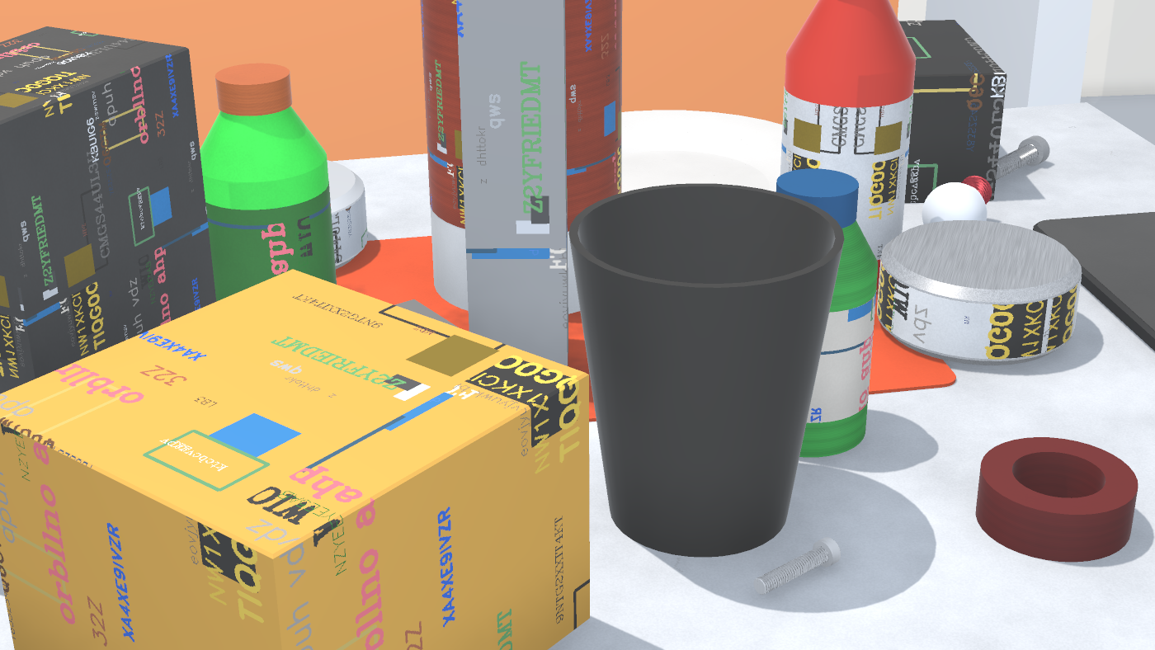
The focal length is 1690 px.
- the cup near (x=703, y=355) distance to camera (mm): 539
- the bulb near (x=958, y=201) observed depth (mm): 814
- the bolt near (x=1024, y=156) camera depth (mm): 919
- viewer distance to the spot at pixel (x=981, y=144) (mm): 872
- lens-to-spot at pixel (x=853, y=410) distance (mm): 640
